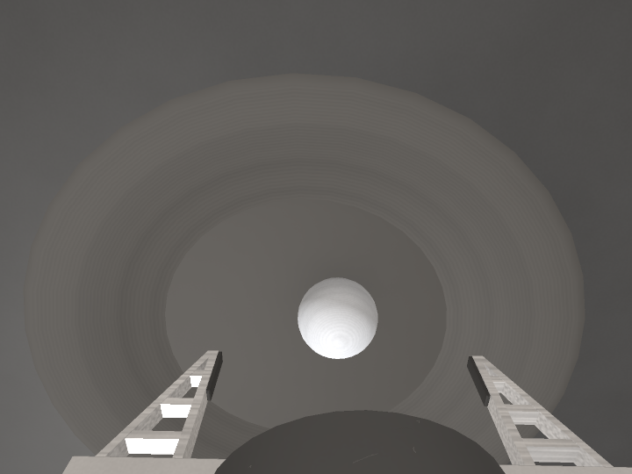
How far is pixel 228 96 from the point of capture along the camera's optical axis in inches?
4.86

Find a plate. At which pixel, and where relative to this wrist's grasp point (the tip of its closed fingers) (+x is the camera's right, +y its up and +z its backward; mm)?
(280,220), offset (-23, 47, -13)

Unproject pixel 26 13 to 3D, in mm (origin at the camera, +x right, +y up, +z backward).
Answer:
(-91, 70, -135)

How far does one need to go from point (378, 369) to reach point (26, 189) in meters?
0.157

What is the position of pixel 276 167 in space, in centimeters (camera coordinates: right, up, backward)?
(-1.3, 2.4, -14.6)

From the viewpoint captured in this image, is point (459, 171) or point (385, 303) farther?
point (385, 303)

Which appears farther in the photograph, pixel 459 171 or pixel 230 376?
pixel 230 376

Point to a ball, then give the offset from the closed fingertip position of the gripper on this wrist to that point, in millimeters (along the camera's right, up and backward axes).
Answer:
(337, 318), offset (-3, 14, 1)

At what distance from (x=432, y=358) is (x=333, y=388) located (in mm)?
45

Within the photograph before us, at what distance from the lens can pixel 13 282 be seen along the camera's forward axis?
17.5 centimetres

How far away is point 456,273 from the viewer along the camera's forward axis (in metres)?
0.166

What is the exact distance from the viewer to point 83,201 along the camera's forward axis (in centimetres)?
13.8

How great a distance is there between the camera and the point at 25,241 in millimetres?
168

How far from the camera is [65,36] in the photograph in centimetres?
13.8

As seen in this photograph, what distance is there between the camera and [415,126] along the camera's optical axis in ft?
0.425

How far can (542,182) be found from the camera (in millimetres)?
158

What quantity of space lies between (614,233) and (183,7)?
174 millimetres

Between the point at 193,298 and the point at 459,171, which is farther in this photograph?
the point at 193,298

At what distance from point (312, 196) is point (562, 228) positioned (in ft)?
0.274
